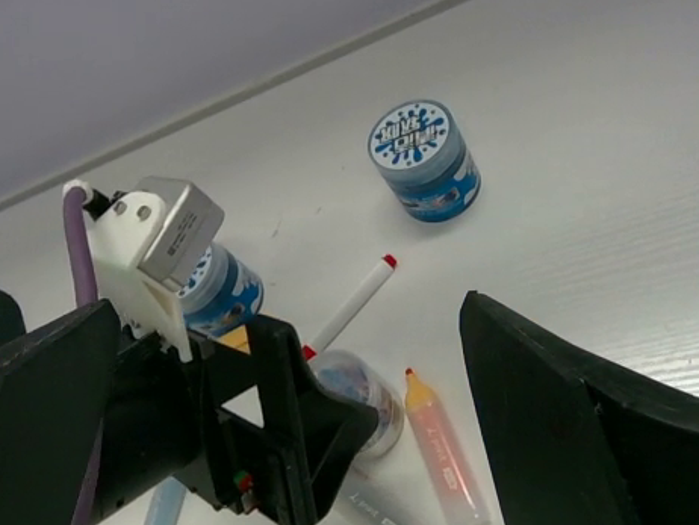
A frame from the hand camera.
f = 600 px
the light blue marker @ (165, 498) distance (gripper tips):
0.350 m
